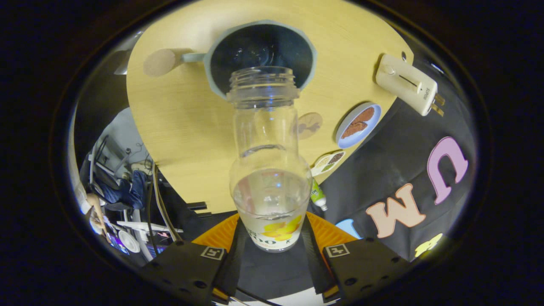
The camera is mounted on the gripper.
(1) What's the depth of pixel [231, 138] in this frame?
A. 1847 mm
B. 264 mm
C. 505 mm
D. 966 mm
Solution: B
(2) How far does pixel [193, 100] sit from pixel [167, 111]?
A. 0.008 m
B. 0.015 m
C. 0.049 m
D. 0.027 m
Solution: C
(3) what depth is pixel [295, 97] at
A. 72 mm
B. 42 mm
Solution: A
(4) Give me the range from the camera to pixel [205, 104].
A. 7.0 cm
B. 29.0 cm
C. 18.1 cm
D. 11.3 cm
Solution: C
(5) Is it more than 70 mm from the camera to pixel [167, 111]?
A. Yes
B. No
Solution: A
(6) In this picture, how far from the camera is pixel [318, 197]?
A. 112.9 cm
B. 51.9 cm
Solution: B
